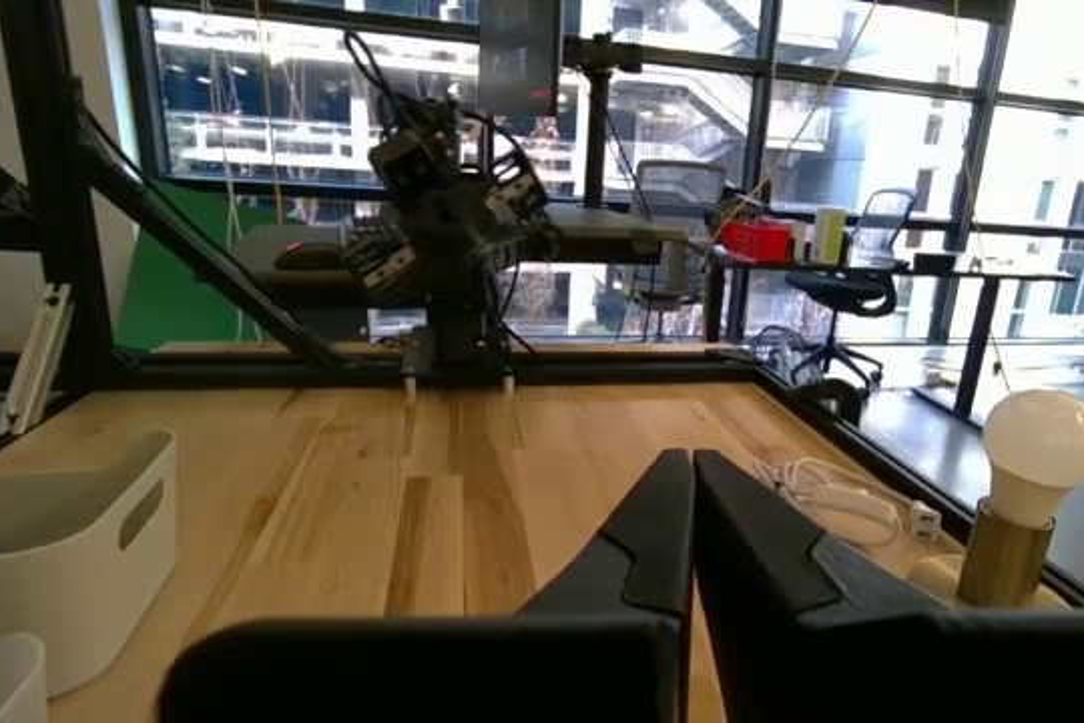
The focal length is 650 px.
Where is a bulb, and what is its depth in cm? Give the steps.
Position in the image: (1046, 442)
Opposite edges: (1043, 390), (1043, 527)
Size in the image = 527 - 390 = 137 px
True size ~ 7.6 cm
Distance from the camera = focal length * true size / size in the image = 650 * 7.6 / 137 = 36.1 cm
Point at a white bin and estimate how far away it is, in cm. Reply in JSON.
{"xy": [43, 595], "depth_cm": 27.9}
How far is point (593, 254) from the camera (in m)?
1.162
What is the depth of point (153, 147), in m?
3.206
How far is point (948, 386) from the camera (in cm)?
368.6
